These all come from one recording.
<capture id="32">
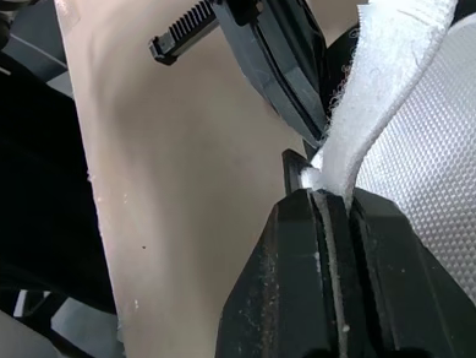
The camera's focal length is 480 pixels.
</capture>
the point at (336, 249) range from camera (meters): 0.070
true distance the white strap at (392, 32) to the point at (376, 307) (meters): 0.044
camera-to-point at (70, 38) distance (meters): 0.410
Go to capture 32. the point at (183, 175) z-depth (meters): 0.255
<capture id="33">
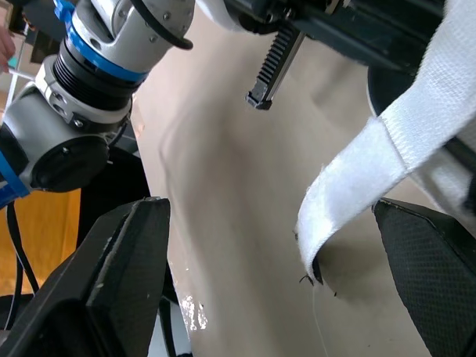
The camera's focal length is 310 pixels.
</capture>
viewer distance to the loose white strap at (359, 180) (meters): 0.092
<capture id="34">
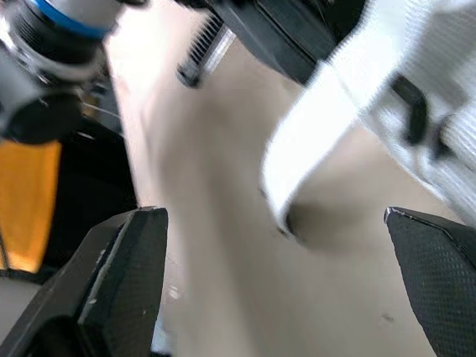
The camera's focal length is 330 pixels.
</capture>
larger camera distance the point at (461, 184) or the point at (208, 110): point at (208, 110)
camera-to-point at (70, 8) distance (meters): 0.202
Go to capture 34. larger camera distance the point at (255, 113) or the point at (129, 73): point at (129, 73)
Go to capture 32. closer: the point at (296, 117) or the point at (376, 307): point at (376, 307)
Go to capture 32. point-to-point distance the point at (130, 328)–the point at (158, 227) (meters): 0.050
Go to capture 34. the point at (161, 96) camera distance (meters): 0.326
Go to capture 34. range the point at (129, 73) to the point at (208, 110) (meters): 0.205
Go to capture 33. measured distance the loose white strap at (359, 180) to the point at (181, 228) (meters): 0.207
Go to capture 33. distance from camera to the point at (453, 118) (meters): 0.067
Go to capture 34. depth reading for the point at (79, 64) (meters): 0.241
